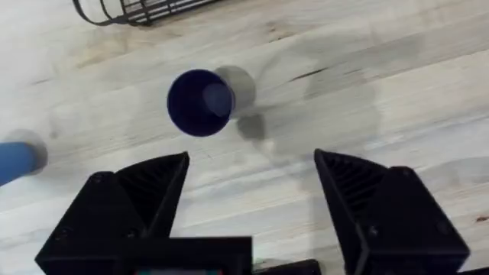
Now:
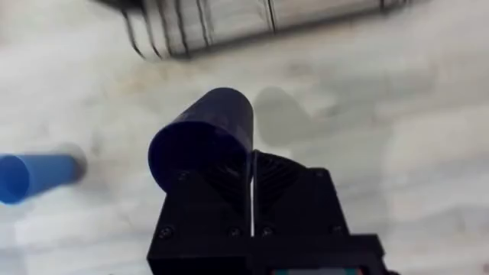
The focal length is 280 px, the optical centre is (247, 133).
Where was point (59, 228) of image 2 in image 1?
[25, 222]
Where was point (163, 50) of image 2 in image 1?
[119, 14]
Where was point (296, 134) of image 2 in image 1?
[277, 102]
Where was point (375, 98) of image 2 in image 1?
[361, 57]
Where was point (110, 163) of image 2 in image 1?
[73, 148]
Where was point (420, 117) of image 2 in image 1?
[409, 75]
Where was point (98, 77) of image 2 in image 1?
[47, 51]
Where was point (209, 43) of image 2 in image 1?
[172, 3]
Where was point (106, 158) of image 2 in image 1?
[68, 143]
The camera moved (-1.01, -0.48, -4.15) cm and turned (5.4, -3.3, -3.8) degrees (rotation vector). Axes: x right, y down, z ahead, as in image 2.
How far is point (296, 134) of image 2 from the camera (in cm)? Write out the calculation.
Same point in image 1: (277, 102)
Lens distortion: small
Corrected for the turn = (277, 102) rotated by (-5.4, 3.3, 3.8) degrees = (294, 131)
Parallax in y = 131 − 134 = -3 px, too small to triangulate
Depth by eye ≈ 45.3 cm
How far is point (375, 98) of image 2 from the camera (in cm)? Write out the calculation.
Same point in image 1: (361, 57)
Lens distortion: small
Corrected for the turn = (361, 57) rotated by (-5.4, 3.3, 3.8) degrees = (382, 91)
Parallax in x = 382 − 375 = 7 px, too small to triangulate
Depth by eye ≈ 43.2 cm
